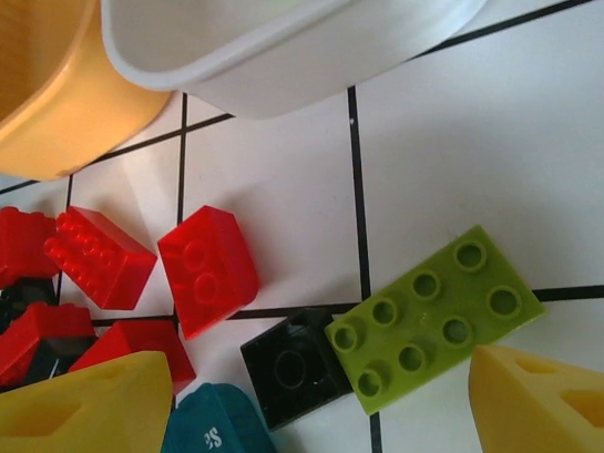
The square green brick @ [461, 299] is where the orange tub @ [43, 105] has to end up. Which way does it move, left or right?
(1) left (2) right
2
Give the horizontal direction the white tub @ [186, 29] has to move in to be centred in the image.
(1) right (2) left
1
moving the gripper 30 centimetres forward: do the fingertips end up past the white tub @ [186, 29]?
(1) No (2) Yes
2
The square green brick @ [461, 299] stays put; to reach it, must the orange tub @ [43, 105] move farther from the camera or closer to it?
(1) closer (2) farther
1
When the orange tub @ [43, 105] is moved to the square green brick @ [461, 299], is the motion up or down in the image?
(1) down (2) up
1
